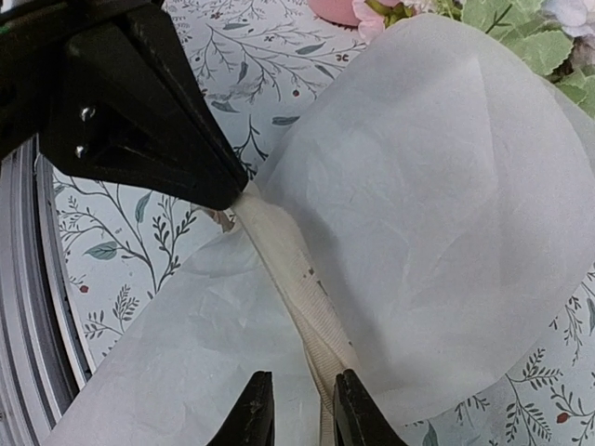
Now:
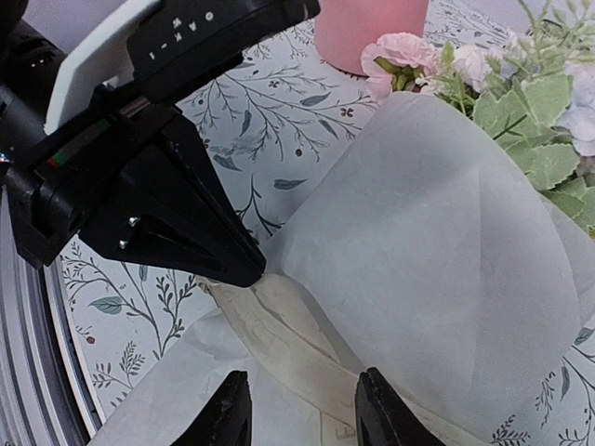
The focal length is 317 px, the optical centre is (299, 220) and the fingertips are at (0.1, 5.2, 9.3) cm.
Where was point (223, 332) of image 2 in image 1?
[222, 254]
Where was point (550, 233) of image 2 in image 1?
[558, 115]
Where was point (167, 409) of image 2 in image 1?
[156, 339]
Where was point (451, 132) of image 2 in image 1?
[444, 33]
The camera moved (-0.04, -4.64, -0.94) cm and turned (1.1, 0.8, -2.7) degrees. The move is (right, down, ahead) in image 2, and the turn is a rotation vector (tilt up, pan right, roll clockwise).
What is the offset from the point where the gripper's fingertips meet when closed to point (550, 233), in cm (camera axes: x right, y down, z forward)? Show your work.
Same point in image 1: (558, 115)
Lens distortion: too large to triangulate
Depth ≈ 11.6 cm
Right of the camera ≈ 11.8 cm
Down from the camera ≈ 0.6 cm
From the fingertips = (right, down, depth) − fingertips = (11.8, 0.6, 11.6) − (0.1, 5.2, 9.3) = (11.7, -4.6, 2.3) cm
Would the fingertips close on that exact spot? no
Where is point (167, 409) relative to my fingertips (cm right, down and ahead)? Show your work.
Same point in image 1: (156, 339)
Lens distortion: too large to triangulate
Depth ≈ 14.8 cm
Right of the camera ≈ -7.5 cm
Down from the camera ≈ 10.8 cm
From the fingertips = (right, down, depth) − fingertips = (-7.5, 10.8, 14.8) − (0.1, 5.2, 9.3) = (-7.6, 5.6, 5.5) cm
Would the fingertips close on that exact spot? no
